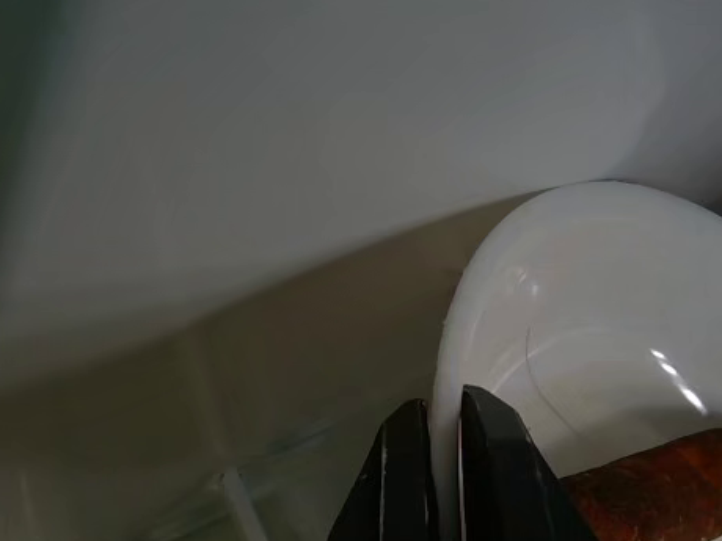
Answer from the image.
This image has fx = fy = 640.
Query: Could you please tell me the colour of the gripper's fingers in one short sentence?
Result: The gripper's fingers are black.
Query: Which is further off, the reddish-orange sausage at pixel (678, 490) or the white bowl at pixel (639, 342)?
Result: The white bowl
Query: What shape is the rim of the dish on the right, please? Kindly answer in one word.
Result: Curved
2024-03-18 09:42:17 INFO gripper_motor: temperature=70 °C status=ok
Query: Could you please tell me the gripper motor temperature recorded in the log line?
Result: It was 70 °C.
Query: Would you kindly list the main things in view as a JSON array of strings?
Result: ["bowl", "gripper fingers", "reddish-brown object"]
